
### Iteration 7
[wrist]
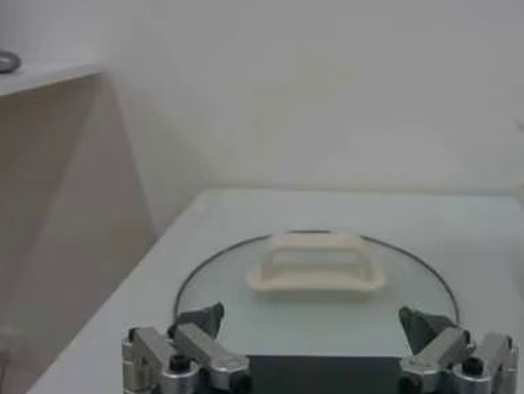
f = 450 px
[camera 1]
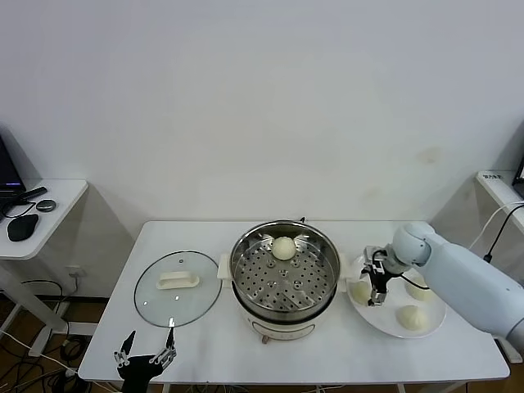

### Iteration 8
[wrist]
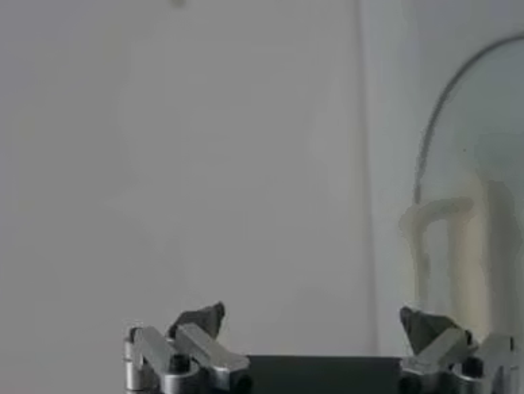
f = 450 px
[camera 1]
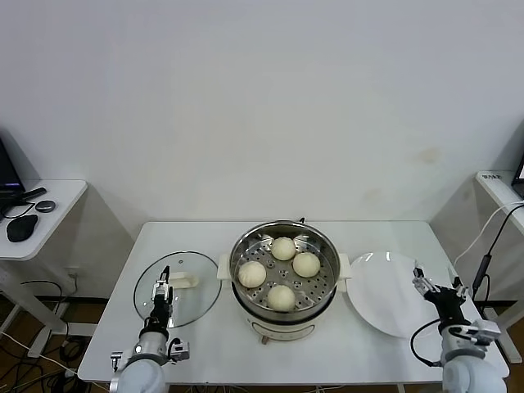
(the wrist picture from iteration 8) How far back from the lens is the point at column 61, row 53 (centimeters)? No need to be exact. 54
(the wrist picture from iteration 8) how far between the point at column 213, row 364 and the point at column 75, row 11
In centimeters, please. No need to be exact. 51
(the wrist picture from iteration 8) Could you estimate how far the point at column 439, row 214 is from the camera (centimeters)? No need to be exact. 26
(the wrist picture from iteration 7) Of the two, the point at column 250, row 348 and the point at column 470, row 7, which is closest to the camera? point at column 250, row 348
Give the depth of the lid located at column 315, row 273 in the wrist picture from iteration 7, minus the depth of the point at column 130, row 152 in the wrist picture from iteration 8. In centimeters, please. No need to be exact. -13
